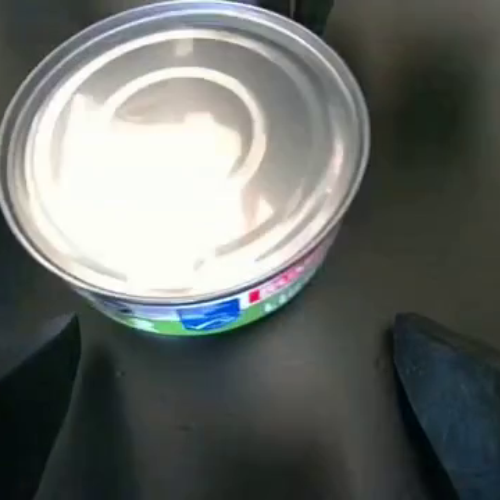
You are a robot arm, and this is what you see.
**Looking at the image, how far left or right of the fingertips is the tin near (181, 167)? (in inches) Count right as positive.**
-0.5

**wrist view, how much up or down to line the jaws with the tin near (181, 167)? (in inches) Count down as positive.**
-1.6

